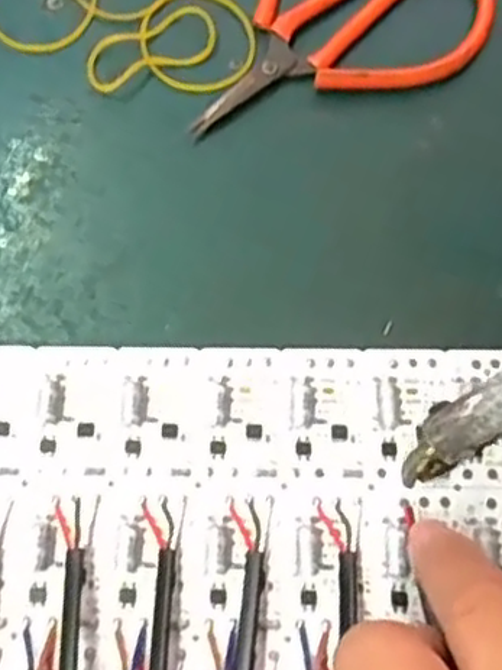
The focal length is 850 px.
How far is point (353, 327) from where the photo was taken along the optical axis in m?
0.28

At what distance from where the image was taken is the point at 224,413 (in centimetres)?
26.4

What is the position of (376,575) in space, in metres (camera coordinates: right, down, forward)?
(0.035, 0.066, 0.262)

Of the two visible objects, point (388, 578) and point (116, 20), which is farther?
point (116, 20)

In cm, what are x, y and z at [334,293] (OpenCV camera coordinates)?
(2.7, -1.4, 27.7)

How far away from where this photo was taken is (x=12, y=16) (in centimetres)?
28.9

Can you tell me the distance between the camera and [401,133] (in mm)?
290

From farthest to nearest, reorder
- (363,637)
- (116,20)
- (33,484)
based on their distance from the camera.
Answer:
(116,20)
(33,484)
(363,637)

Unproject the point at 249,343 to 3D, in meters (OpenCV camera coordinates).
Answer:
(-0.001, 0.002, 0.272)

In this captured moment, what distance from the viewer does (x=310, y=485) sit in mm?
265

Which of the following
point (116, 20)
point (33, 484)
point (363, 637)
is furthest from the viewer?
point (116, 20)

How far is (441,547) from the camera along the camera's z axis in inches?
9.34

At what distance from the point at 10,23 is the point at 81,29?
2.6 cm

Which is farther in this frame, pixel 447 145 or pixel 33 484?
pixel 447 145

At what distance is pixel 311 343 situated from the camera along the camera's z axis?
273 millimetres

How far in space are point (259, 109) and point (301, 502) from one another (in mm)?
128

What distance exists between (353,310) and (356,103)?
0.07 meters

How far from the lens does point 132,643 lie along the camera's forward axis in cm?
25.4

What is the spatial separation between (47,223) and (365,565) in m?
0.14

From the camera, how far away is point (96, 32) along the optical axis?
0.29 meters

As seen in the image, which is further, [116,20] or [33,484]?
[116,20]

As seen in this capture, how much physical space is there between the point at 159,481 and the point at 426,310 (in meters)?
0.10

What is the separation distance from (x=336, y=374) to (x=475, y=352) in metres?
0.04
